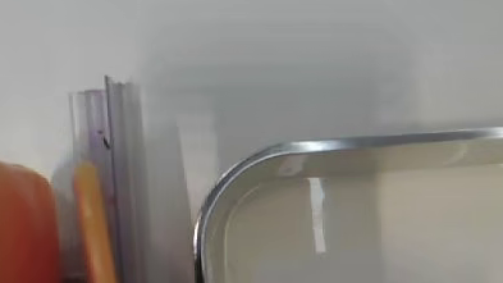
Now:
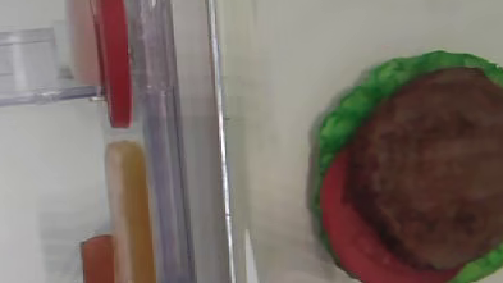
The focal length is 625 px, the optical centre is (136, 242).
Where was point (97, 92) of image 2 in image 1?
out of view
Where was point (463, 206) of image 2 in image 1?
out of view
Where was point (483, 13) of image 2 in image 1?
out of view
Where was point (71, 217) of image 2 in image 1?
out of view
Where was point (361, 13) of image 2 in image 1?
out of view
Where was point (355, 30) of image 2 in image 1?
out of view
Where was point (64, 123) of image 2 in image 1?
out of view
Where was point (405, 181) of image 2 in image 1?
out of view
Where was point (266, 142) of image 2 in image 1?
out of view
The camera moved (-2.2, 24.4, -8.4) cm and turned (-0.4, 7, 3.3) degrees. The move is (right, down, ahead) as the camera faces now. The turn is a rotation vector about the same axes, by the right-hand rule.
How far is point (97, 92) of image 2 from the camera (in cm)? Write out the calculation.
Match in image 1: out of view, so can't triangulate
Depth ~ 31.1 cm
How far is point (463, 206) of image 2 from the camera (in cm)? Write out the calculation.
Match in image 1: out of view, so can't triangulate
Depth ~ 28.9 cm
